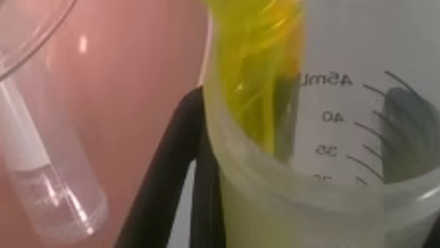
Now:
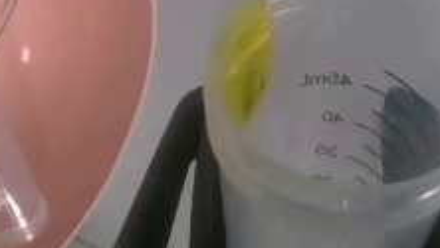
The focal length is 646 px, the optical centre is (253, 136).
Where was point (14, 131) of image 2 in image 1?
[72, 124]
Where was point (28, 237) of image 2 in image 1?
[89, 230]
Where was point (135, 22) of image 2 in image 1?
[193, 9]
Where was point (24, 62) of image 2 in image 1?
[82, 52]
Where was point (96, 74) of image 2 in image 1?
[152, 64]
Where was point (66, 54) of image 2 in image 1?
[123, 44]
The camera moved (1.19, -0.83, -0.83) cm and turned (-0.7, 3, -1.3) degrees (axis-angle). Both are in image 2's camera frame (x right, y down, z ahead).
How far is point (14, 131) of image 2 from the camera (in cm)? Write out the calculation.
Same point in image 1: (72, 124)
Lens distortion: small
With the camera's turn undone = (72, 124) rotated by (0.7, -3, 1.3) degrees = (35, 111)
Parallax in x = 35 - 14 = 21 px
Pixels from centre = 35 - 253 = -218 px
Depth = (focal length × move right - pixels from centre × move ahead) / parallax = (646 × 1.19 - (-218) × (-0.83)) / 21 = (768.74 - 180.94) / 21 = 587.8 / 21 = 28.0 cm
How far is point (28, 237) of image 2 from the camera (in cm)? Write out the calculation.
Same point in image 1: (89, 230)
Lens distortion: small
With the camera's turn undone = (89, 230) rotated by (0.7, -3, 1.3) degrees = (51, 219)
Parallax in x = 51 - 28 = 23 px
Pixels from centre = 51 - 253 = -202 px
Depth = (focal length × move right - pixels from centre × move ahead) / parallax = (646 × 1.19 - (-202) × (-0.83)) / 23 = (768.74 - 167.66) / 23 = 601.08 / 23 = 26.1 cm
